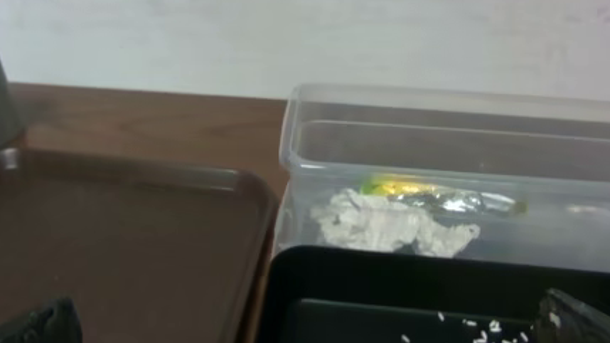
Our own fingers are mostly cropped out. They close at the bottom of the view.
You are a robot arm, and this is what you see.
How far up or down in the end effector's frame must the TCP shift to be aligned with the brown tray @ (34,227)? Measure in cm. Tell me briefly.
Move 12.8 cm down.
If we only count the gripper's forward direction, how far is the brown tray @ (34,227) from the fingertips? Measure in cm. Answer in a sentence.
Only counting the approach direction, the brown tray @ (34,227) is forward of the fingertip plane by 24.3 cm.
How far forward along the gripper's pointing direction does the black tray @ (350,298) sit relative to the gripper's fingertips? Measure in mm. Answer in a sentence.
In the gripper's forward direction, the gap from the tips to the black tray @ (350,298) measures 179 mm.
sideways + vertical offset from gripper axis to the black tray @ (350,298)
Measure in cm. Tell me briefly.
You'd move 3.5 cm right and 14.3 cm down.
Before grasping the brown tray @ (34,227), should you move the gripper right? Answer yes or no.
No.
